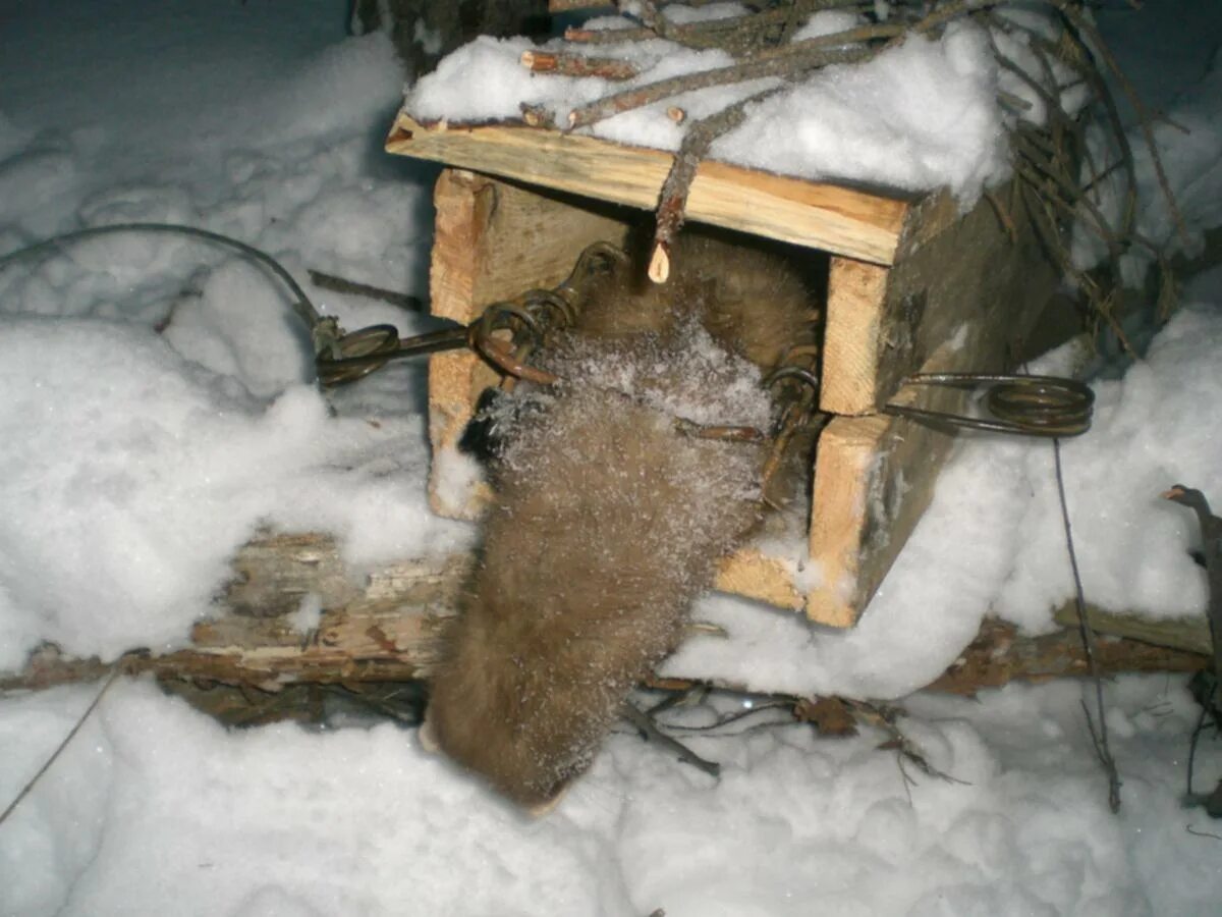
I'm about to grab the animal body at pixel (613, 511). How wide is it? I need it in centimeters. Digits only. 10.6
Check the length of the dry stick at pixel (1089, 650). I need it in centimeters. Digits only. 19.6
gripper aperture needed for the metal wire at pixel (1009, 402)? I need it in centimeters. Digits only. 2.6
Distance from camera: which is greater, the wooden plank at pixel (647, 176) or the dry stick at pixel (1089, 650)? dry stick
Work out how far the animal body at pixel (613, 511) is from the camera's viewpoint. I need it in centimeters. Digits only. 75.4
Longest side of the wooden plank at pixel (647, 176) — how long? I need it in centimeters. Digits only. 21.3
